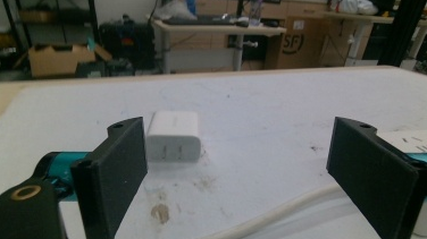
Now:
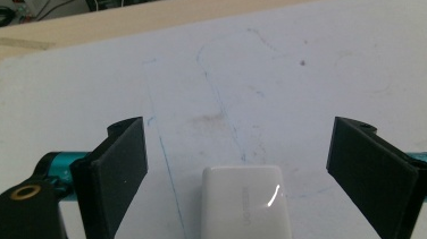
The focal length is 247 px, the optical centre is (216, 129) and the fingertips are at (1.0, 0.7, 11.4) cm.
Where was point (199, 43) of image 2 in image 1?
[162, 88]
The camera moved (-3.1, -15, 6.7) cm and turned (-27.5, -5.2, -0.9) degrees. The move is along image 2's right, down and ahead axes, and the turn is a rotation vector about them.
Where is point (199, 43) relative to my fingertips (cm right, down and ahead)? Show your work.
Match in image 1: (162, 88)
Lens distortion: small
Without the rotation = (162, 88) rotated by (27.5, 5.2, 0.9) degrees = (178, -55)
Parallax in y = -55 - 43 = -98 px
Pixels from centre = -55 - 129 = -184 px
Depth = (focal length · move down - pixels from centre · move ahead) / parallax = (247 · (-15) - (-184) · 6.7) / (-98) = (-3705 - (-1232.8)) / (-98) = -2472.2 / (-98) = 25.2 cm
Right of the camera = (x - centre x) · depth / focal length = (199 - 216) · 25.2 / 247 = -1.7 cm
Down from the camera = (y - centre y) · depth / focal length = (43 - 129) · 25.2 / 247 = -8.8 cm
From the fingertips = (right, down, depth) - fingertips = (-1.7, -8.8, 25.2) - (1.0, 0.7, 11.4) = (-2.7, -9.5, 13.8) cm
Would closing now pinch that exact spot? no
